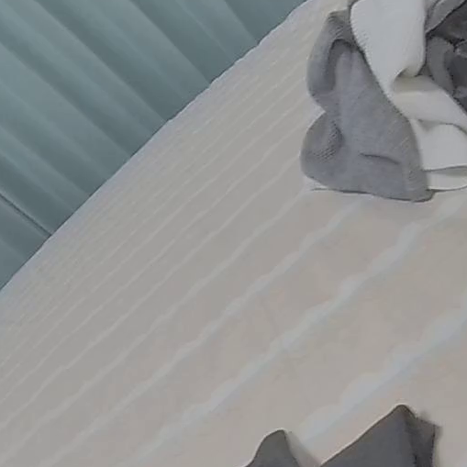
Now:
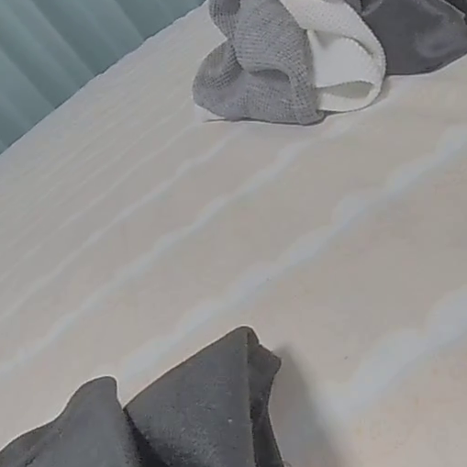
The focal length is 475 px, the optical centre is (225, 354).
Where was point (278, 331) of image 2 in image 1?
[433, 404]
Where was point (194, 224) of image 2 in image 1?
[335, 301]
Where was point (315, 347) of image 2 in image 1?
[466, 418]
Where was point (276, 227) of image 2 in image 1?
[414, 308]
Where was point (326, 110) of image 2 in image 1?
[433, 189]
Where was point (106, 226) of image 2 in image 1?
[243, 297]
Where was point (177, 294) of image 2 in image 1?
[336, 369]
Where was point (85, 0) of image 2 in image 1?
[144, 46]
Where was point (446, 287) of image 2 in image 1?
out of view
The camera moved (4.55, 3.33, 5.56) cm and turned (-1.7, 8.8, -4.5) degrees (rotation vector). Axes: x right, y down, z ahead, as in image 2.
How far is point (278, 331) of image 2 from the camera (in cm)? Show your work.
Same point in image 1: (433, 404)
Lens distortion: too large to triangulate
Estimated depth: about 17.9 cm
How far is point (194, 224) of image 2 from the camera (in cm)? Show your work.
Same point in image 1: (335, 301)
Lens distortion: small
With the camera's turn undone = (335, 301) rotated by (1.7, -8.8, 4.5) degrees = (265, 294)
Shift in x = 265 - 194 = 71 px
Pixels from centre = 265 - 225 = 40 px
Depth = (focal length * move right - pixels from centre * move ahead) / shift = (475 * 4.55 - 40 * 5.56) / 71 = (2161.25 - 222.4) / 71 = 1938.85 / 71 = 27.3 cm
